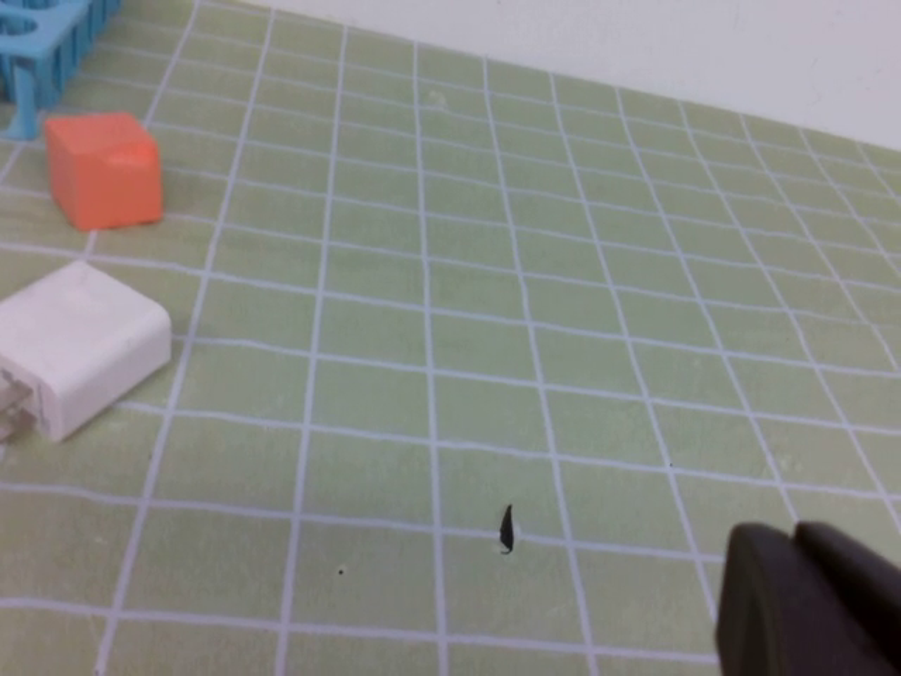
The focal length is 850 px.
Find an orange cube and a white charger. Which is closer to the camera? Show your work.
Orange cube: at (102, 168), depth ≈ 35.4 cm
White charger: at (79, 352), depth ≈ 28.2 cm
Compare the depths: 28.2 < 35.4
Closer to the camera: white charger
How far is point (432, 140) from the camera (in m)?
0.51
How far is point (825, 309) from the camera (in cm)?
46.8
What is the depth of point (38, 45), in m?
0.38
